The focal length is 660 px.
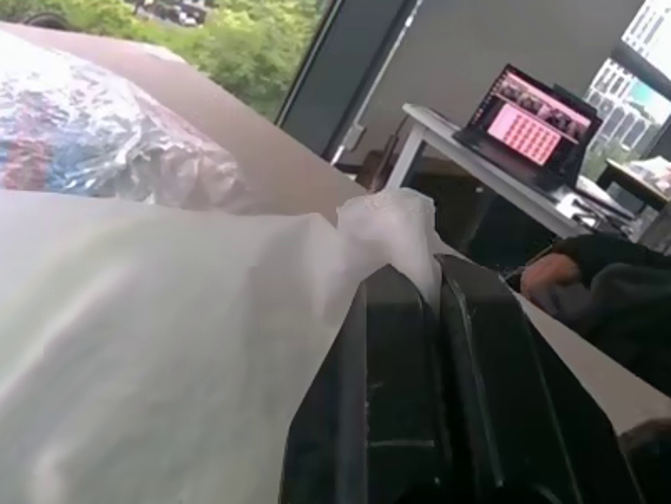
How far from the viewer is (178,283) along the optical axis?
0.319ft

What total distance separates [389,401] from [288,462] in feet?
0.037

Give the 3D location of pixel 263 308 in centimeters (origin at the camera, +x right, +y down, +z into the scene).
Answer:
(-1.0, 0.8, 9.6)

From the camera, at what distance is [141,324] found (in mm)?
92

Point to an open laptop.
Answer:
[532, 126]

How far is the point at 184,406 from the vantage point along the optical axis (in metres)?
0.085

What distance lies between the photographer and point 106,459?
7.9 centimetres

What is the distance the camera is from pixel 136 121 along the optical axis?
16.41 inches

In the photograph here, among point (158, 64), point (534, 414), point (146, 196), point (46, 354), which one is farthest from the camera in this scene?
point (158, 64)

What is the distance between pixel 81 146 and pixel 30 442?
0.309 m

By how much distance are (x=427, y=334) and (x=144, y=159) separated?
0.347 metres

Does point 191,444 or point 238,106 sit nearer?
point 191,444

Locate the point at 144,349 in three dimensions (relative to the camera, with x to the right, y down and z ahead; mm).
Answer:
(-25, 13, 89)

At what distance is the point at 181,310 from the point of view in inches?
3.70

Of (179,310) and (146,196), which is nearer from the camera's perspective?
(179,310)

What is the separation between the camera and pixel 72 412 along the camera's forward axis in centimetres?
8.2

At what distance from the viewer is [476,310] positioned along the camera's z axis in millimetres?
75
